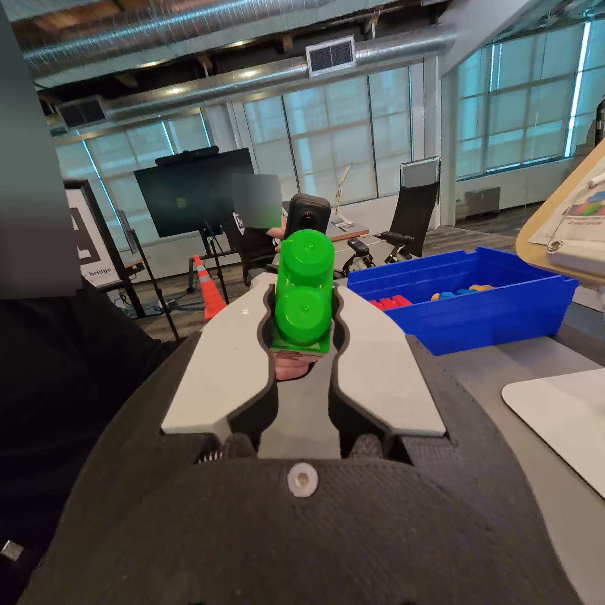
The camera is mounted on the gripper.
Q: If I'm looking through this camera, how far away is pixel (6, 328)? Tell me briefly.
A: It's about 9.4 inches away.
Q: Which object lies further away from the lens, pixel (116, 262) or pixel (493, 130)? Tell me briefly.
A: Pixel (493, 130), I'd say.
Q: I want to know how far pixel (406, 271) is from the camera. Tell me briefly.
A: Around 21.3 inches.
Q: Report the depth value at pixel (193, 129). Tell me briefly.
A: Maybe 173.2 inches.
